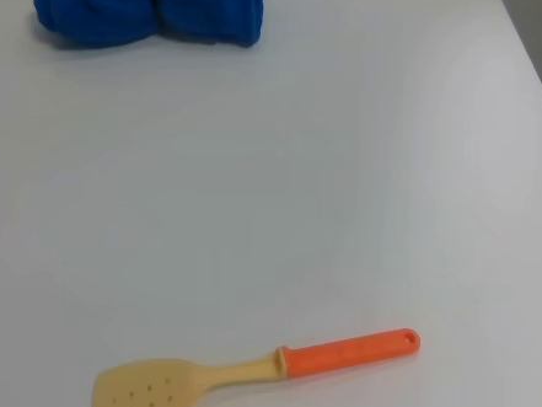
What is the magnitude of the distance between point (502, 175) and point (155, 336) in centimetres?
23.7

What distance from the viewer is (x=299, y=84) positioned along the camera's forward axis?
0.531 meters

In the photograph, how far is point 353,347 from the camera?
15.34 inches

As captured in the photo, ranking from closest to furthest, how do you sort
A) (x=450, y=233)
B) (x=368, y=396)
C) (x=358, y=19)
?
(x=368, y=396)
(x=450, y=233)
(x=358, y=19)

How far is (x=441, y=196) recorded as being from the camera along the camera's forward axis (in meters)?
0.464

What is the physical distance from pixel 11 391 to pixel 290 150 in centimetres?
22.6

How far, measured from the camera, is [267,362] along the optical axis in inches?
15.34

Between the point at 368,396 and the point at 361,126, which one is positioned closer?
the point at 368,396

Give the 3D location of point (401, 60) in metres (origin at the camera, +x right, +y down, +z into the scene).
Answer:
(0.094, -0.102, 0.539)

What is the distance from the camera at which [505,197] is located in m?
0.460

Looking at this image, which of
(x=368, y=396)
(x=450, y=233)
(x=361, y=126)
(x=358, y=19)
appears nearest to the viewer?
(x=368, y=396)

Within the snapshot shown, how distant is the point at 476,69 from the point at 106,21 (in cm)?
26.2

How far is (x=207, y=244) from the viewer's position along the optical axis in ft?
1.483

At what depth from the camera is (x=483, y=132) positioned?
1.621 feet

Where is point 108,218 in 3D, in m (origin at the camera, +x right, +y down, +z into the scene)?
(-0.103, 0.009, 0.469)

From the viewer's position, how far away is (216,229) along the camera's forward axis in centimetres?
45.8

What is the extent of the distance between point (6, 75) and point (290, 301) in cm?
28.7

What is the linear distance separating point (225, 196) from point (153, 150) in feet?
0.214

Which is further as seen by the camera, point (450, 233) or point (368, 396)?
point (450, 233)

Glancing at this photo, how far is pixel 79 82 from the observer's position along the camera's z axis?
545mm

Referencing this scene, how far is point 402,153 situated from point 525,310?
13.2cm

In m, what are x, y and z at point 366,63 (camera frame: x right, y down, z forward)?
(0.069, -0.101, 0.540)
